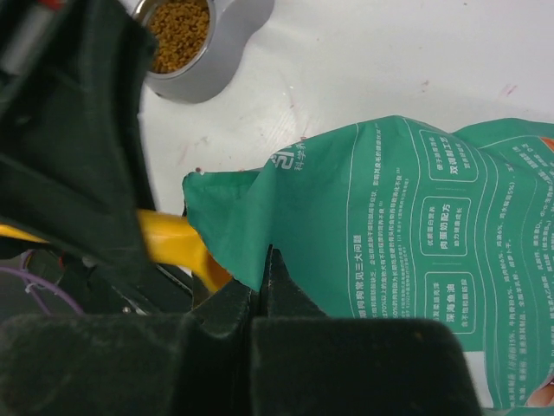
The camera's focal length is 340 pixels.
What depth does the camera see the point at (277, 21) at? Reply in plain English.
Relative to the camera, the point at (277, 21) sits at a depth of 17.5 inches.
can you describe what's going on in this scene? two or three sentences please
a dark gripper is up close to a green bag covered in pale chinese text, lying on a whitish surface with a few reddish marks. something yellow, blurry and partly hidden, is by the bag's crumpled end. at the top there's a grey holder with a bowl of small brown pellets, and some dark clutter with a purple cable shows at the lower left.
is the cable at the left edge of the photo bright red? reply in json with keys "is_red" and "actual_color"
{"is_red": false, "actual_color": "purple"}
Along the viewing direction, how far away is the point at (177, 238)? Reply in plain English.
Looking through the camera, the point at (177, 238) is about 6.1 inches away.
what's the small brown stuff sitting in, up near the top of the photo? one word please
bowl
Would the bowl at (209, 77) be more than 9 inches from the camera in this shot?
yes
